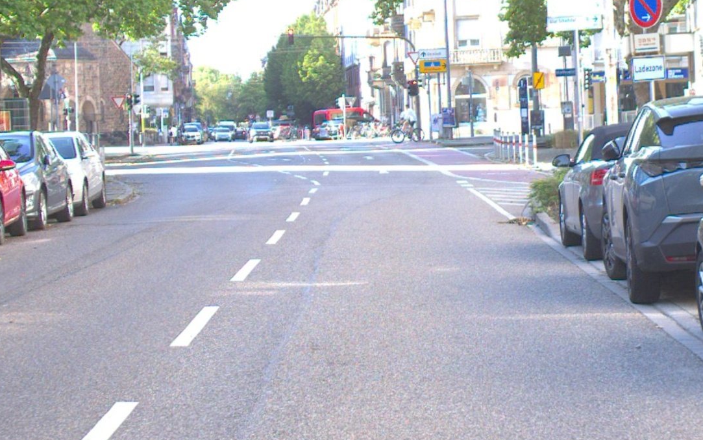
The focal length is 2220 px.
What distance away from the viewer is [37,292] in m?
19.4

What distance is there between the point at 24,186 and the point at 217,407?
1759 centimetres

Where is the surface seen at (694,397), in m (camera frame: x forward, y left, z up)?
(12.10, -1.87, -0.96)

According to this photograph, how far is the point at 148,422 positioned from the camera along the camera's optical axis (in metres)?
11.1

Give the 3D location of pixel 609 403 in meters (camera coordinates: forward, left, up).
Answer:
(11.91, -1.38, -0.98)

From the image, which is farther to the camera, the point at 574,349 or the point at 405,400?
the point at 574,349

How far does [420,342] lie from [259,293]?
13.9 ft

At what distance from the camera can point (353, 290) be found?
1947 cm

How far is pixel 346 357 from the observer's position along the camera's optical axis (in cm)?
1412

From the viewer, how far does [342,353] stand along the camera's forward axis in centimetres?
1435

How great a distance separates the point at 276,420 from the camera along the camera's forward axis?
36.5 ft

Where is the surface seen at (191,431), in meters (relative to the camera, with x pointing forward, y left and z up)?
(10.89, 0.78, -1.02)

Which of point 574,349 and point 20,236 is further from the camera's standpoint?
point 20,236

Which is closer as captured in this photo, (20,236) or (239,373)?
(239,373)

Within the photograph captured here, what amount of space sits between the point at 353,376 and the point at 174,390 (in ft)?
3.98

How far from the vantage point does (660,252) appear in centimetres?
1726

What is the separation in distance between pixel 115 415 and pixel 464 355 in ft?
11.5

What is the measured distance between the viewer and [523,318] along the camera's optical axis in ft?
55.3

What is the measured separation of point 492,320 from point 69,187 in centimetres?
1788

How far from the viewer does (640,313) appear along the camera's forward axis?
17285 mm

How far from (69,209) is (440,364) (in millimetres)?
20549

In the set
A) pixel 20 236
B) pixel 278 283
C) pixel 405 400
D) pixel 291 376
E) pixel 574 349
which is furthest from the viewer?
pixel 20 236

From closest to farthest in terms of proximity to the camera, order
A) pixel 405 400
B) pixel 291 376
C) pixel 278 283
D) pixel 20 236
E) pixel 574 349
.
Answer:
pixel 405 400, pixel 291 376, pixel 574 349, pixel 278 283, pixel 20 236
